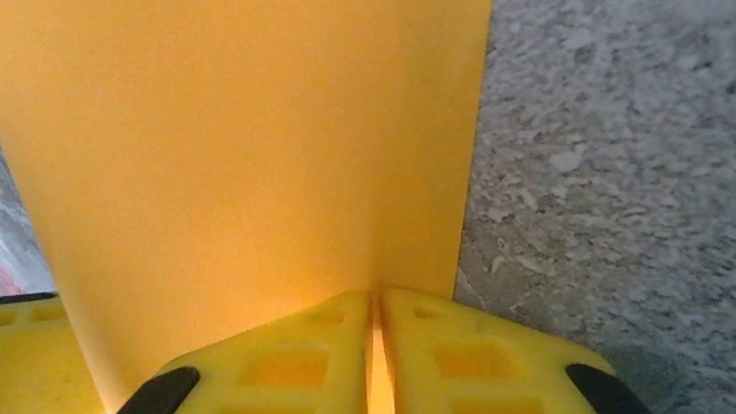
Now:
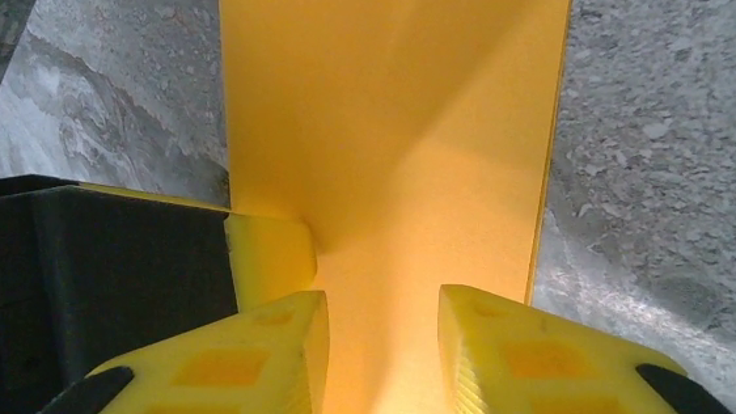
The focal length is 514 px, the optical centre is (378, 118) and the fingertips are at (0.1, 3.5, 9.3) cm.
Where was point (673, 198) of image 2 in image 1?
[604, 248]
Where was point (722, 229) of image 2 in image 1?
[673, 287]
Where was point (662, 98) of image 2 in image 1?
[567, 118]
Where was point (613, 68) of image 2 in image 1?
[496, 81]
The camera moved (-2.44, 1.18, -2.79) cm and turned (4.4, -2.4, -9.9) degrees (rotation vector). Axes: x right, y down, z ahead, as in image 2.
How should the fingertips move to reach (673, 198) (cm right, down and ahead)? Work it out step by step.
Match in image 1: (604, 248)
Lens distortion: small
With the camera's turn undone = (604, 248) rotated by (-4.4, 2.4, 9.9) degrees = (606, 335)
Parallax in y = 335 - 198 = 137 px
Pixels from centre = 335 - 118 = 217 px
Depth = (focal length * move down - pixels from centre * move ahead) / parallax = (514 * 1.18 - 217 * (-2.79)) / 137 = (606.52 - (-605.43)) / 137 = 1211.95 / 137 = 8.8 cm
Right of the camera = (x - centre x) * depth / focal length = (673 - 378) * 8.8 / 514 = 5.1 cm
Down from the camera = (y - centre y) * depth / focal length = (198 - 118) * 8.8 / 514 = 1.4 cm
Offset = (right, down, depth) - fingertips = (5.1, 1.4, 8.8) - (0.1, 3.5, 9.3) = (5.0, -2.1, -0.5) cm
Would the fingertips close on that exact spot? no
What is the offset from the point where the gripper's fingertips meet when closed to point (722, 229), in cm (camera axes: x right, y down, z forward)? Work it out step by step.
Match in image 1: (673, 287)
Lens distortion: small
With the camera's turn undone = (673, 287) rotated by (-4.4, 2.4, 9.9) degrees = (673, 390)
Parallax in y = 390 - 229 = 161 px
Pixels from centre = 390 - 118 = 272 px
Depth = (focal length * move down - pixels from centre * move ahead) / parallax = (514 * 1.18 - 272 * (-2.79)) / 161 = (606.52 - (-758.88)) / 161 = 1365.4 / 161 = 8.5 cm
Right of the camera = (x - centre x) * depth / focal length = (722 - 378) * 8.5 / 514 = 5.7 cm
Down from the camera = (y - centre y) * depth / focal length = (229 - 118) * 8.5 / 514 = 1.8 cm
Offset = (right, down, depth) - fingertips = (5.7, 1.8, 8.5) - (0.1, 3.5, 9.3) = (5.6, -1.7, -0.8) cm
Would the fingertips close on that exact spot? no
